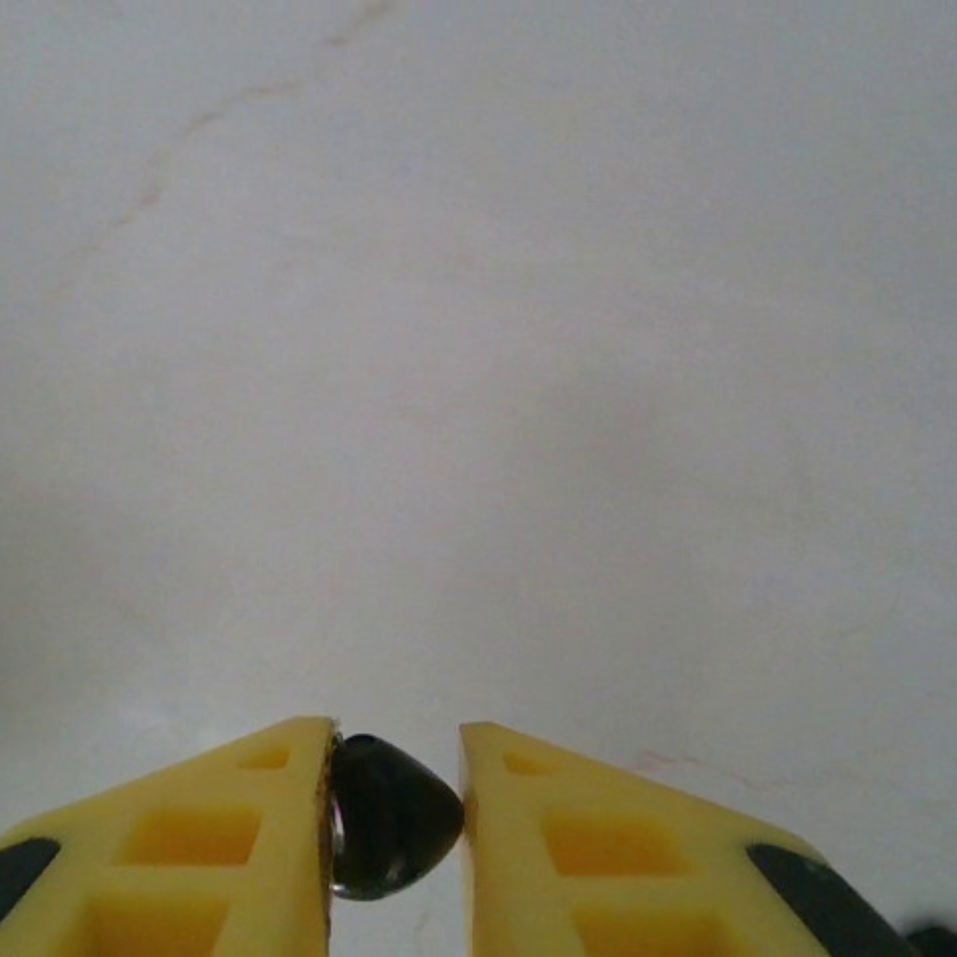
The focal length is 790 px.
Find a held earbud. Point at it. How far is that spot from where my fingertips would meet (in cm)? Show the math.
Where the fingertips would meet: pixel (400, 758), depth ~ 9.4 cm
Held earbud: pixel (387, 814), depth ~ 9.2 cm
Ahead = object depth - fingertip depth = 9.2 - 9.4 = -0.2 cm
Right of the fingertips ~ -0.1 cm
Down from the fingertips ~ 0.6 cm
Straight-line distance = sqrt(ahead**2 + right**2 + down**2) = sqrt((-0.2)**2 + (-0.1)**2 + 0.6**2) = 0.6 cm
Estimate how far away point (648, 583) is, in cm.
15.8
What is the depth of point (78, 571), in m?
0.189
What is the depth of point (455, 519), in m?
0.167
